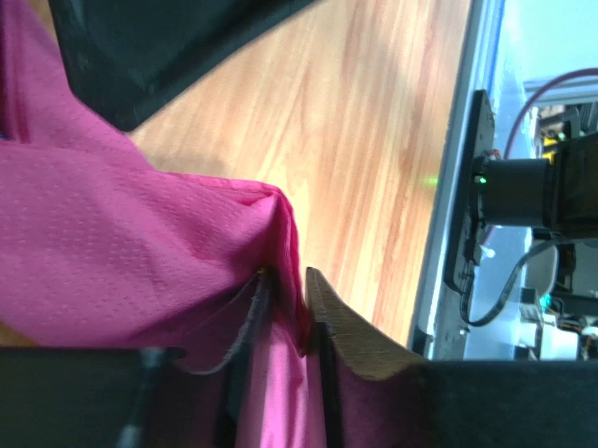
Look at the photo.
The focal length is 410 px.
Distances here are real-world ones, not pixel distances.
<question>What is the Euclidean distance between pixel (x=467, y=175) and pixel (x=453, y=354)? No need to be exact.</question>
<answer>Looks like 7 inches.</answer>
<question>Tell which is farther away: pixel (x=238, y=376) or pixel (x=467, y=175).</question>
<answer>I think pixel (x=467, y=175).</answer>
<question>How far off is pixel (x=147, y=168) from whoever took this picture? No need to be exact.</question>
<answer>It's about 4 inches away.</answer>
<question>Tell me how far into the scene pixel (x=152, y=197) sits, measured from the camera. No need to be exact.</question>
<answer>Its depth is about 4 inches.</answer>
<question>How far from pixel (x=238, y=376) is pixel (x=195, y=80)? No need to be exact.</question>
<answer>Best guess: 2 inches.</answer>
